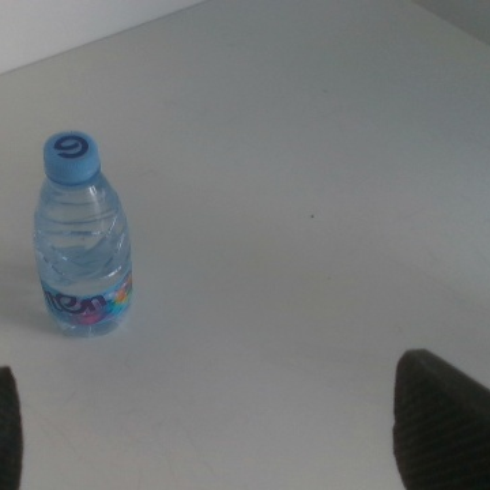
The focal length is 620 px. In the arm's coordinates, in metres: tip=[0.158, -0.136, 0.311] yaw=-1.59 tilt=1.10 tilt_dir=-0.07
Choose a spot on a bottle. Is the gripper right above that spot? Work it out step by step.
Bottle: at (79, 219)
Going straight down, the gripper lands: below the picture
Error right in the picture ≈ -0.060 m
Error up in the picture ≈ 0.216 m
Picture right, in the arm's axes = (cos(yaw), sin(yaw)) = (cos(-1.59), sin(-1.59)) = (-0.019, -1.000)
Picture up, in the arm's axes = (-sin(yaw), cos(yaw)) = (1.000, -0.019)
Move = error right * picture right + error up * picture up = -0.060 * (-0.019, -1.000) + 0.216 * (1.000, -0.019) = (0.217, 0.056) m
Target = tip + move = (0.158, -0.136) + (0.217, 0.056) = (0.375, -0.080) m
Distance to move = sqrt(0.217^2 + 0.056^2) = 0.224 m
Lined up (within 0.02 m)? 0.224 >= 0.02, so no
